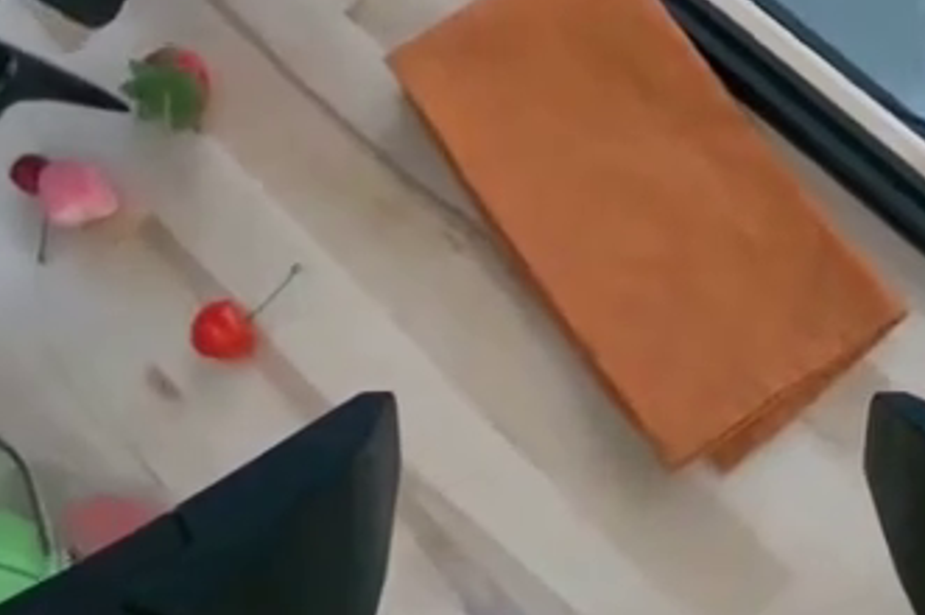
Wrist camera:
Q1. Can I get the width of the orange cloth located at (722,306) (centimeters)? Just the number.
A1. 12.1

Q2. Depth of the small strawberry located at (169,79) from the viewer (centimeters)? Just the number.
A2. 41.4

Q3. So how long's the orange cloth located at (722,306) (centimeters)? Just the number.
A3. 23.0

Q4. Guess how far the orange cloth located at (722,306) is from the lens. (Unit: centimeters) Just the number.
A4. 38.9

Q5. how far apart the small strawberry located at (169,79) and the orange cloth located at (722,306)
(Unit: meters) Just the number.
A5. 0.269

